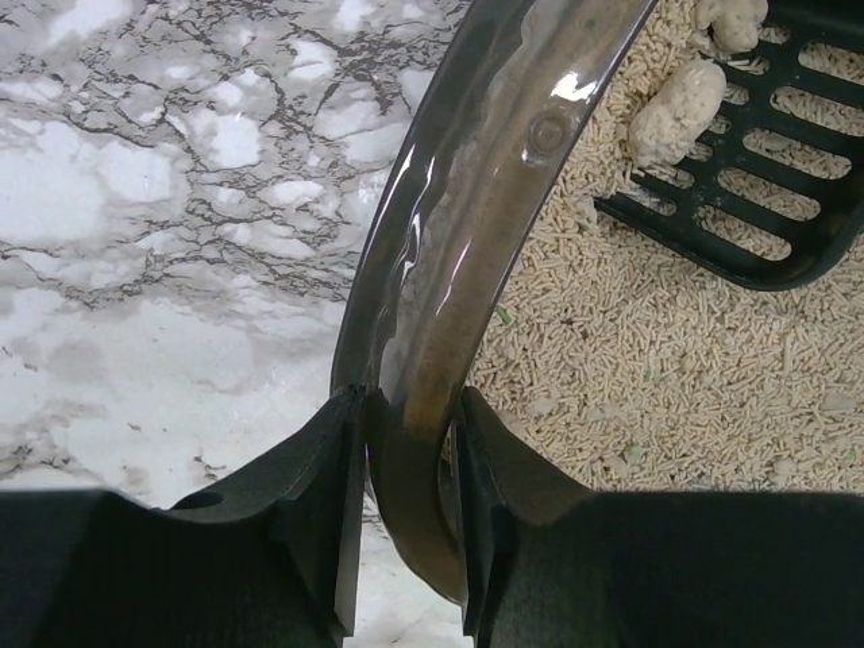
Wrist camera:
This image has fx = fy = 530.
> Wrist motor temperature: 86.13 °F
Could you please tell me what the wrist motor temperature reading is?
The wrist motor temperature reading is 86.13 °F.
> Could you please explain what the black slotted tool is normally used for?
It is normally used for sifting clumps out of loose litter.
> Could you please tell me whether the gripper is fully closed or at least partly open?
Partly open, around the rim.
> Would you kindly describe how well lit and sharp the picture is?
Well lit and reasonably sharp.
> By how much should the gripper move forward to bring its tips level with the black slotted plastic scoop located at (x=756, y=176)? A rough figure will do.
About 9 cm along the axis.
